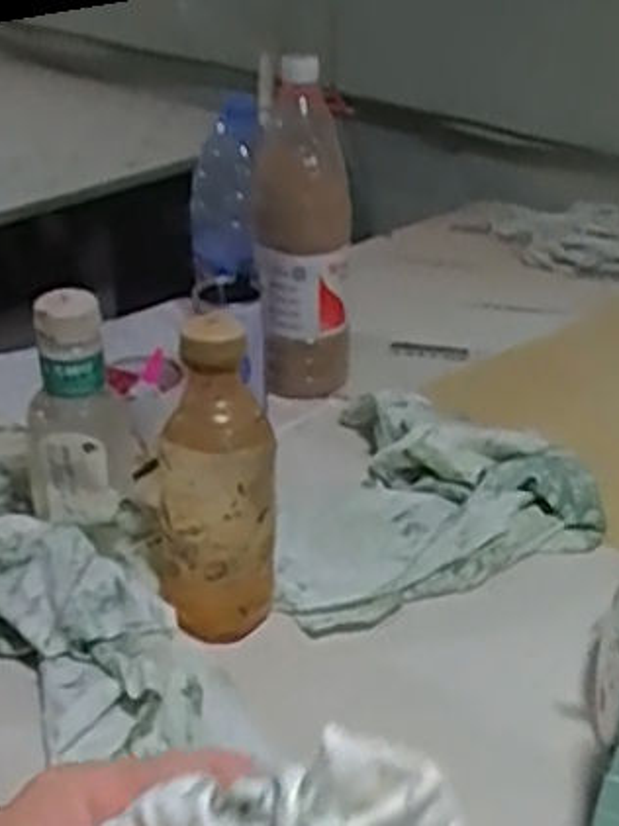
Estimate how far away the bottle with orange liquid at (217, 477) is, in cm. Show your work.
Endpoints: (217, 310), (217, 643)
True size ~ 20.9 cm
Size in pixels = 643 - 310 = 333 px
Focal length ~ 1110 px
Depth = focal length * true size / size in pixels = 1110 * 20.9 / 333 = 69.7 cm
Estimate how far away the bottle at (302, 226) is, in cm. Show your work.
Endpoints: (302, 54), (302, 399)
True size ~ 31.0 cm
Size in pixels = 399 - 54 = 345 px
Depth = focal length * true size / size in pixels = 1110 * 31.0 / 345 = 99.7 cm
